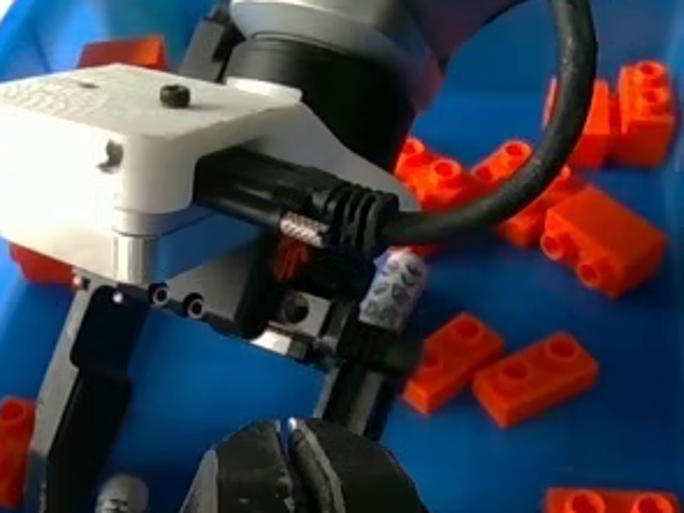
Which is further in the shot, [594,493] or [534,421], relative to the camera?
[534,421]

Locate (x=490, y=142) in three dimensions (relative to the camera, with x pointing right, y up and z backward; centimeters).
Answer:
(4.8, 3.7, -32.4)

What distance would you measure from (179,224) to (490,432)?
11.8cm

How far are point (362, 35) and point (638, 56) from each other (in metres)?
0.153

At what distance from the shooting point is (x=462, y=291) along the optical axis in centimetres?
27.6

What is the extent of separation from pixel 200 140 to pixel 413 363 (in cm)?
7.5

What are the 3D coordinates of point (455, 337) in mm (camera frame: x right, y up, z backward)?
(29, -22, -250)

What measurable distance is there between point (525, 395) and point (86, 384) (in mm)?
111

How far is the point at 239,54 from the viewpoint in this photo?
0.216 m

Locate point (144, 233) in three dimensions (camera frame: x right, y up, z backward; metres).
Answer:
(-0.033, 0.004, -0.150)

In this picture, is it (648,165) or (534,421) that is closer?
(534,421)

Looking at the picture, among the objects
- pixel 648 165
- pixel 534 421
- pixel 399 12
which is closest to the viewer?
pixel 399 12

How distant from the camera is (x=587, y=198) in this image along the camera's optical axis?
28.3 cm

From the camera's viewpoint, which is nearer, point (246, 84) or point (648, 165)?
point (246, 84)

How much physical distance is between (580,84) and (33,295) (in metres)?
0.183

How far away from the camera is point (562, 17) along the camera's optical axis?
0.569ft

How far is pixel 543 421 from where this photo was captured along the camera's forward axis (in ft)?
0.798

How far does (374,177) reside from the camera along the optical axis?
0.196 metres

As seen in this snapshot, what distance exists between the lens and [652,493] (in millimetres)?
227

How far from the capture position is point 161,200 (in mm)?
149

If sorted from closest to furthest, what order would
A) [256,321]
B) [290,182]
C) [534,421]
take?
[290,182] < [256,321] < [534,421]

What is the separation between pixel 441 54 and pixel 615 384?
97mm

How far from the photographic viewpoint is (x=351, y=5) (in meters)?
0.206
